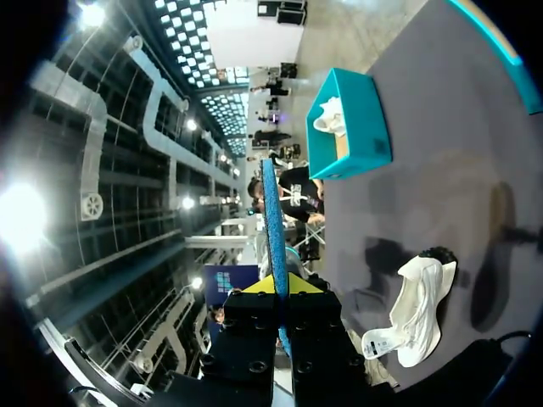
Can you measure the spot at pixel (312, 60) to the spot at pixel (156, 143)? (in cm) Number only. 494.0
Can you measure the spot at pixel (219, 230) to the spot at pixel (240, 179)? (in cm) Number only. 232.0
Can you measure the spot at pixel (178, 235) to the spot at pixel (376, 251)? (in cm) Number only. 710.8
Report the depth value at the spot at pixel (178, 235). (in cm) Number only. 604.0
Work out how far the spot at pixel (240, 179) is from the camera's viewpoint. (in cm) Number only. 737.3
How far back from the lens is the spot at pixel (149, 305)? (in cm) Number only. 383.9
